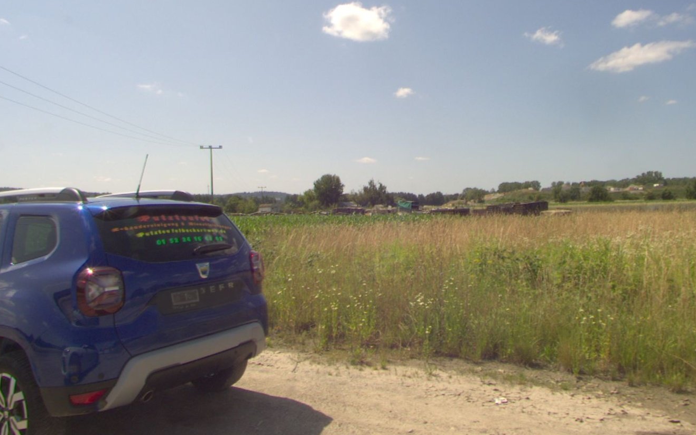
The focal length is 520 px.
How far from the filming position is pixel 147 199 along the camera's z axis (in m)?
4.04

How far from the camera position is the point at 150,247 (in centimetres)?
347

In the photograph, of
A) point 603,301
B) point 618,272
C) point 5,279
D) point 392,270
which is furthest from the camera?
point 392,270

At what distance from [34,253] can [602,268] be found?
625cm

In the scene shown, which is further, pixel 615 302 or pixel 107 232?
pixel 615 302

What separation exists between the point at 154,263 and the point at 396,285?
3.85 m

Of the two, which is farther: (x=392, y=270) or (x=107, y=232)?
(x=392, y=270)

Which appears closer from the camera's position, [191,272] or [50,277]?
[50,277]

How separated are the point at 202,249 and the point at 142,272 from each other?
45cm

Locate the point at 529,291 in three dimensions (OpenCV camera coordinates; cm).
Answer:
(227, 88, 641)

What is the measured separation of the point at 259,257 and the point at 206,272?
0.61 meters

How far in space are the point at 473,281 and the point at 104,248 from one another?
5.17 metres

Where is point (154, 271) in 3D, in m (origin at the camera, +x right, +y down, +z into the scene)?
(-1.19, 0.32, 3.25)

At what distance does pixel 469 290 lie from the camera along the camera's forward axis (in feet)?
19.9

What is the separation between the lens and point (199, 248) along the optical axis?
3533 mm

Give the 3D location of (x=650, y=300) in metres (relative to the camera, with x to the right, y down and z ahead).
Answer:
(3.15, 0.83, 5.31)

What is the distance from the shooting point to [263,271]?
4.28 metres

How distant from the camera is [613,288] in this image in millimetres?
5614

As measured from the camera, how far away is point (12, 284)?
10.6 feet

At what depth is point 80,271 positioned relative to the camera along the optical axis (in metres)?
3.03

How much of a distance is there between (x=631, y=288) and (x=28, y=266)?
5.71 m

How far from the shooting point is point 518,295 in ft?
20.1

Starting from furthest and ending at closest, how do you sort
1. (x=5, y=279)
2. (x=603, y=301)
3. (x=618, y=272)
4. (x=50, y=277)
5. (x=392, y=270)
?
1. (x=392, y=270)
2. (x=618, y=272)
3. (x=603, y=301)
4. (x=5, y=279)
5. (x=50, y=277)
